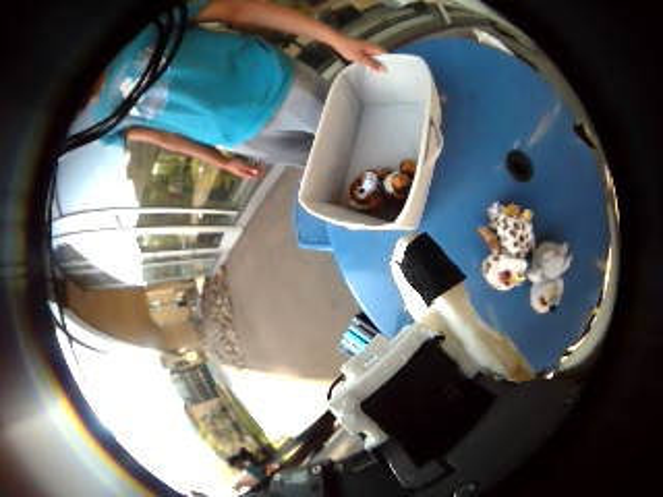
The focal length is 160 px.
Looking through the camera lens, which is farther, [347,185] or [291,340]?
[291,340]

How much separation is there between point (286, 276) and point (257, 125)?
1.729 meters

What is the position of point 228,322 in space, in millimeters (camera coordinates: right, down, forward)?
(-2665, 2092, 3438)

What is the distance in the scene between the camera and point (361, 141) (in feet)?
1.149

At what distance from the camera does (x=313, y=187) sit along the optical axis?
1.054 ft

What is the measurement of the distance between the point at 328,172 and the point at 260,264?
2.250 metres

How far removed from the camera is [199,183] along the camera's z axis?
5.386ft

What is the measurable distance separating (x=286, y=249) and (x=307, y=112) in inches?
63.28

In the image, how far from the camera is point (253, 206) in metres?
2.158

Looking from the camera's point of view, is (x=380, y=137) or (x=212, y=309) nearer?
(x=380, y=137)

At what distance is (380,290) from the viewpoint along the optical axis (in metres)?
0.389

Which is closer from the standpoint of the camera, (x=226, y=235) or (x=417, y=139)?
(x=417, y=139)

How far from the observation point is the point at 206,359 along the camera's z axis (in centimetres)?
410.4

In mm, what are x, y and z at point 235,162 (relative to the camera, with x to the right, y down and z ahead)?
(-347, -300, 483)

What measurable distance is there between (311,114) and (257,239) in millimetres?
2189

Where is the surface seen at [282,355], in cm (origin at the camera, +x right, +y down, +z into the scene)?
(-73.3, 177.0, 208.9)

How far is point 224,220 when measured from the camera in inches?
90.75

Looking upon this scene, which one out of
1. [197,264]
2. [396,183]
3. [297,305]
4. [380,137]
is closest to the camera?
[396,183]

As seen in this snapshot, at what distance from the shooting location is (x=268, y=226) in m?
2.072

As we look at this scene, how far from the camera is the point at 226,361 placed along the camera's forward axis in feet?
12.793

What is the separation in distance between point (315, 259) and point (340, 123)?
1326 mm

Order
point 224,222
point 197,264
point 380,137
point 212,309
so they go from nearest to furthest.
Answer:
point 380,137 → point 224,222 → point 197,264 → point 212,309

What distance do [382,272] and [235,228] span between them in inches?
107.41
